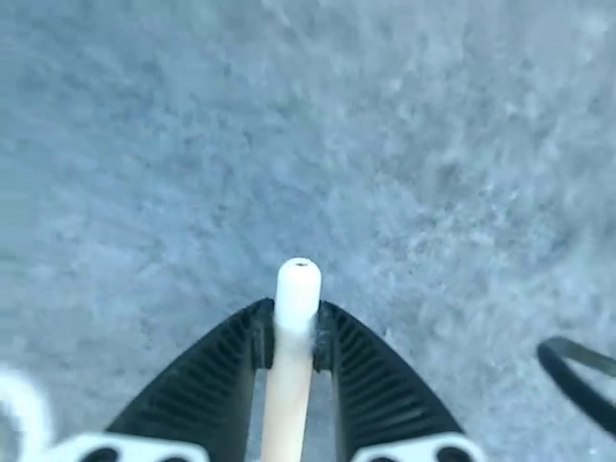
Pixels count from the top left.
Question: quick check: the spot at (375, 344) or the spot at (451, 206) closer to cam? Reply in plain English.
Answer: The spot at (375, 344) sits closer.

Question: how far is it the spot at (534, 300) to the white pen seen at (297, 284)
Reply in plain English.
Answer: Just about 3.1 inches.

Question: Range to the white pen seen at (297, 284)? Reply in plain English.
Answer: It's about 4.6 inches away.

Question: From the camera's point of view, is the spot at (508, 51) or the spot at (144, 372) farther away? Reply in plain English.
Answer: Probably the spot at (144, 372).

Question: Based on this photo, what's the distance between the spot at (375, 344) and the spot at (508, 51)? Reply in plain English.
Answer: About 3.4 inches, straight-line.

Question: So how far away from us is the spot at (534, 300) in this picture? Reply in plain English.
Answer: It's about 5.5 inches away.

